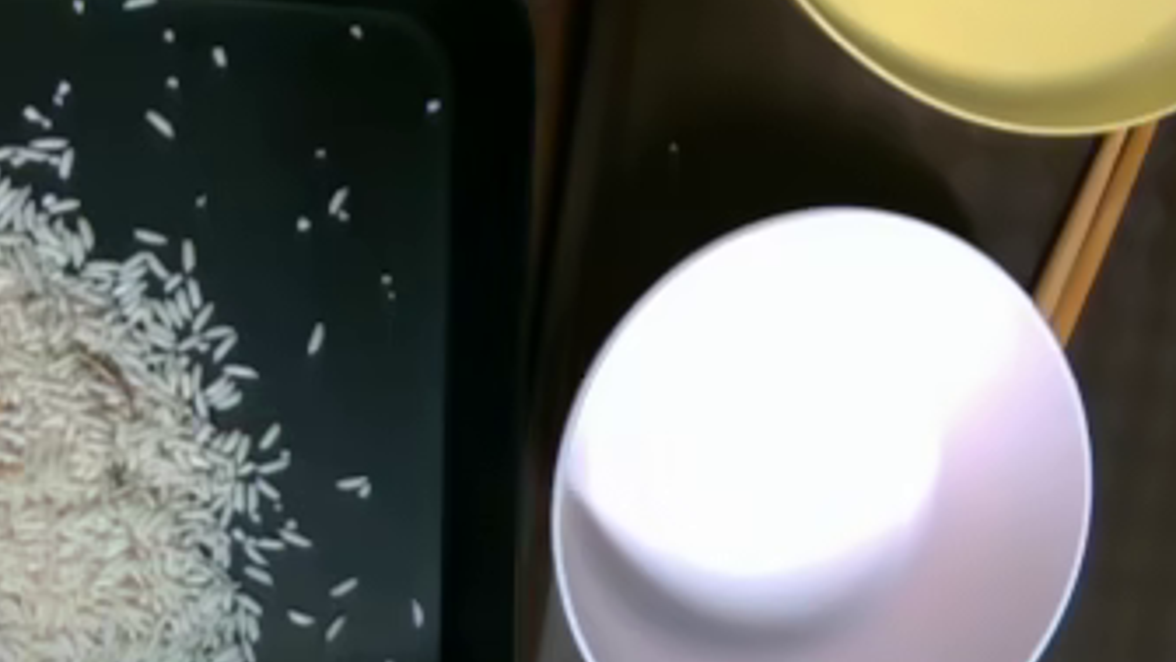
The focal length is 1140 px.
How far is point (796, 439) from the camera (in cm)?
27.6
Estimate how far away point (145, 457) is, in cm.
23.5
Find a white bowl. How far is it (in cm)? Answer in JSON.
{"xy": [820, 478], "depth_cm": 27.9}
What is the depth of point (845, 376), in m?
0.277
